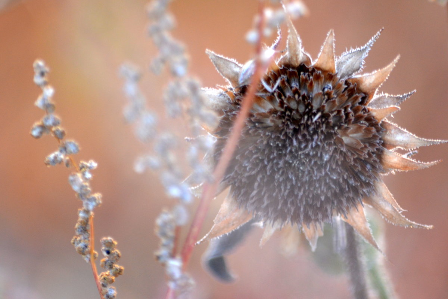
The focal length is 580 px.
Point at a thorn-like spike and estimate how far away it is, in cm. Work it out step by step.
Location: (391, 212)
Edge pixels: (365, 198), (429, 228)
Size in pixels = sqrt((429 - 365)^2 + (228 - 198)^2) = 71 px
Physical size: about 1.3 cm
Depth = focal length * physical size / size in pixels = 580 * 1.3 / 71 = 10.6 cm
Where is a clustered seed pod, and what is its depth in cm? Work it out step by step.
Location: (310, 143)
Edge pixels: (226, 170), (412, 92)
Size in pixels = sqrt((412 - 226)^2 + (170 - 92)^2) = 202 px
Physical size: about 3.4 cm
Depth = focal length * physical size / size in pixels = 580 * 3.4 / 202 = 9.8 cm
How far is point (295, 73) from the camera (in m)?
0.096
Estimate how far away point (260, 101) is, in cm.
9.5
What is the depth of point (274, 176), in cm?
9.7
